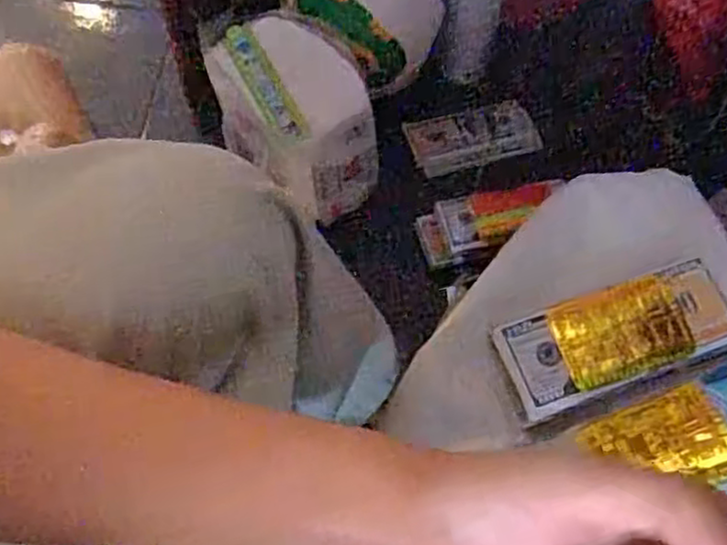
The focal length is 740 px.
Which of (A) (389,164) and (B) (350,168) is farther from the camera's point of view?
(A) (389,164)

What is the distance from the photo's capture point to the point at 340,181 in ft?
2.597

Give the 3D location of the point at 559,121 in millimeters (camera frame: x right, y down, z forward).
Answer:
(245, -189, 917)

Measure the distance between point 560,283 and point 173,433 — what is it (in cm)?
32.3

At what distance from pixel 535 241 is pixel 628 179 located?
3.68 inches

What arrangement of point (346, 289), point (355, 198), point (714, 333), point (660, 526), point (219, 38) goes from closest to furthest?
point (660, 526) → point (714, 333) → point (346, 289) → point (219, 38) → point (355, 198)

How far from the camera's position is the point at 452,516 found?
0.719 feet

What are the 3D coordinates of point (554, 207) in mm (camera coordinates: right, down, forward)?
(139, -47, 531)

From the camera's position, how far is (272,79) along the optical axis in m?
0.748

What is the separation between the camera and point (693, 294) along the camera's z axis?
482 mm

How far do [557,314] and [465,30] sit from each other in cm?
49.9

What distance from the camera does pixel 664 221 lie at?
1.667 ft

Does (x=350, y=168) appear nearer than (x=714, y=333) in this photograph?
No

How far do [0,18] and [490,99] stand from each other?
76.3cm

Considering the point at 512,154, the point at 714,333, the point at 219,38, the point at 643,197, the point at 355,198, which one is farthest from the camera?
the point at 512,154

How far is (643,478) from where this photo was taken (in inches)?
7.97

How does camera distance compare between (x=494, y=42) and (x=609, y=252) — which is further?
(x=494, y=42)

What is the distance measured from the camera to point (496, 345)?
0.488m

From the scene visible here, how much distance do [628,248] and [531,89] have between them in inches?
17.88

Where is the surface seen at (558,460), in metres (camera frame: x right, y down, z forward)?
(0.057, 0.055, 0.214)

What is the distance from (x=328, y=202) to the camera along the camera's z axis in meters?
0.799

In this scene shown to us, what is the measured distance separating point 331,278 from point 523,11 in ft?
1.504

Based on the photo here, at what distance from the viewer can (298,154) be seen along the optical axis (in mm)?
717
